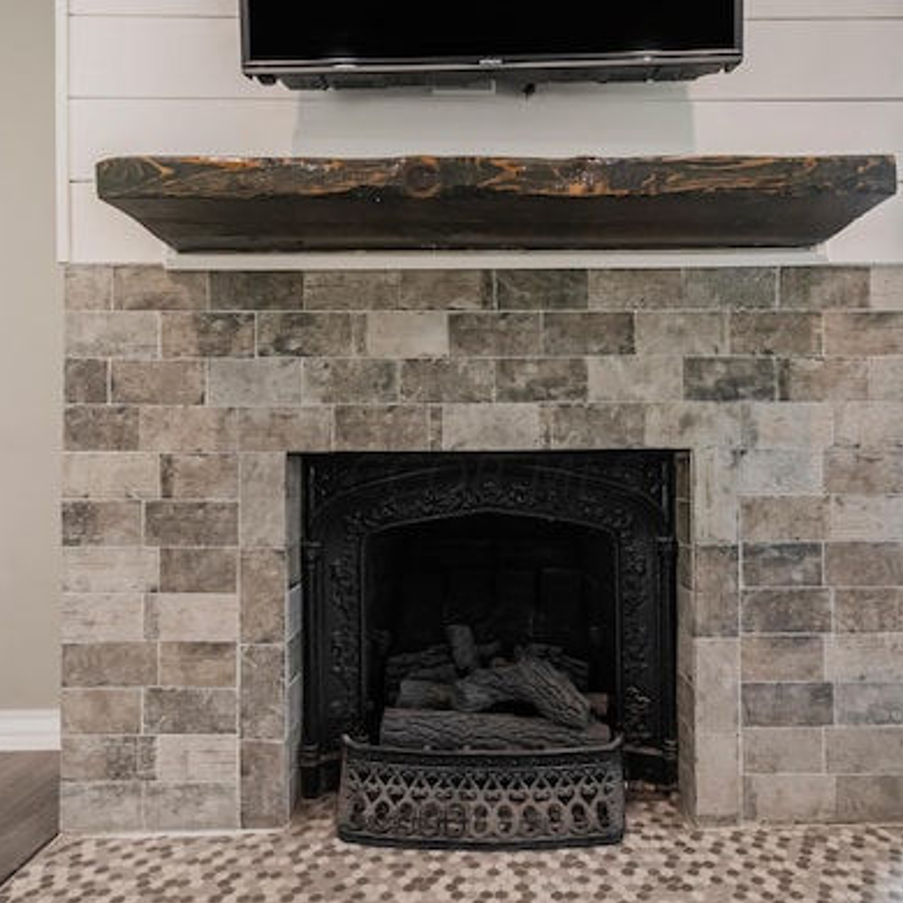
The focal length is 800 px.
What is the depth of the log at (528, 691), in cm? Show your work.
Edge pixels: (454, 682), (591, 705)
Actual span: about 35.7 cm
Apparent span = sqrt((591 - 454)^2 + (705 - 682)^2) = 139 px
Depth = focal length * actual span / apparent span = 800 * 35.7 / 139 = 205.5 cm
